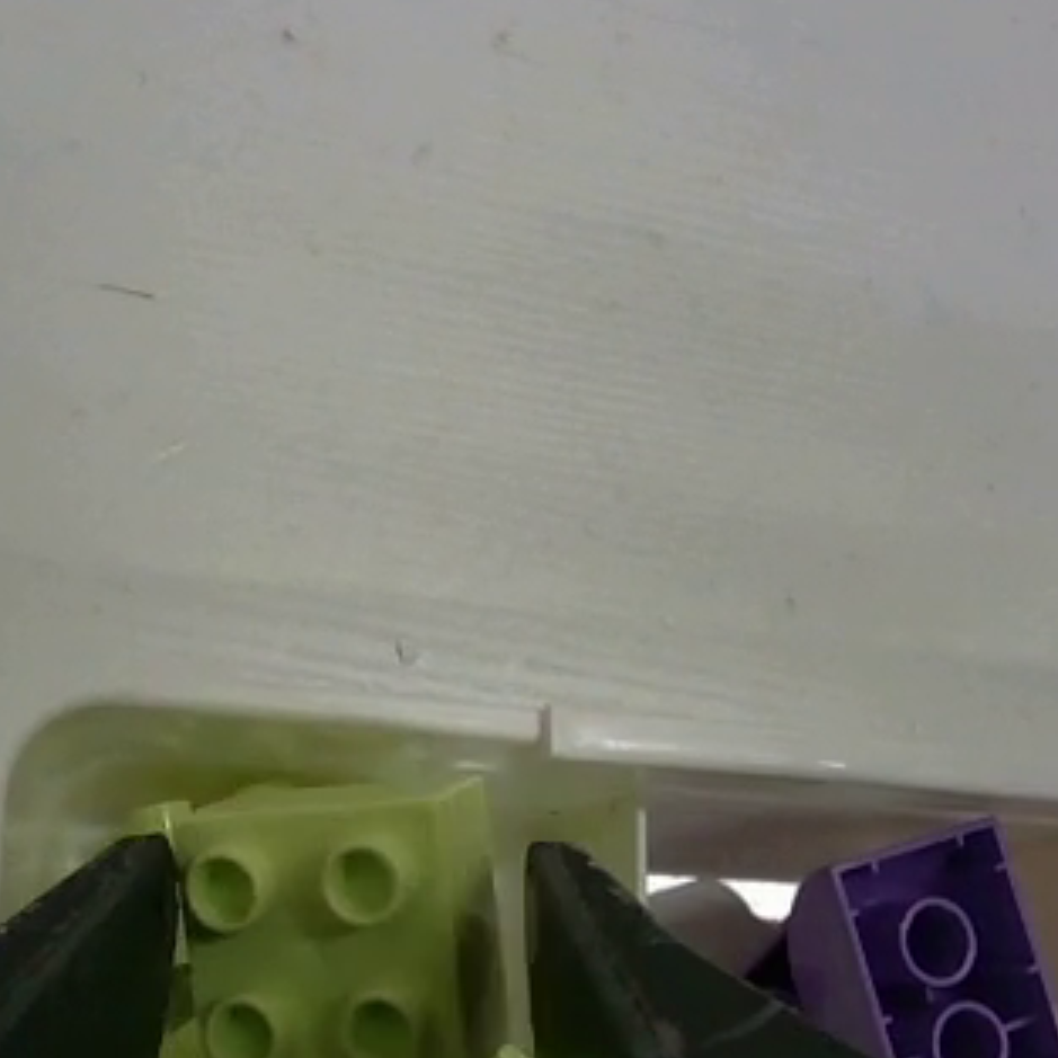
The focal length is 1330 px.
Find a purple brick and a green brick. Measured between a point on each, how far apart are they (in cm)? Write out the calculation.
Purple brick: at (910, 951), depth ≈ 20.2 cm
Green brick: at (339, 900), depth ≈ 15.0 cm
Difference in the image plane ≈ 8.6 cm
Depth difference = 20.2 − 15.0 = 5.2 cm
Distance = √(difference in the image plane² + depth difference²) = √(8.6² + 5.2²) = 10.0 cm
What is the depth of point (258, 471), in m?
0.237
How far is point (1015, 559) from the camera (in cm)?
27.7
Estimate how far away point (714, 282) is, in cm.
27.0
